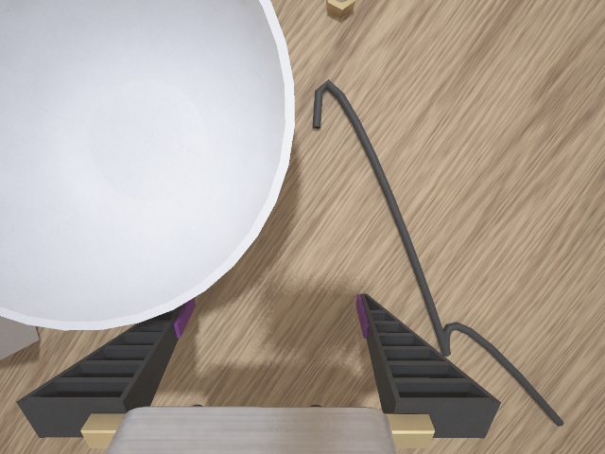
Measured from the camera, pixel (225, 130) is 143 mm away.
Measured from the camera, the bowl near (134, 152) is 145 mm away.
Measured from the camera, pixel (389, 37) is 145 mm away.
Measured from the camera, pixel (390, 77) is 146 mm away.
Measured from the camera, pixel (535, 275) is 154 mm away.
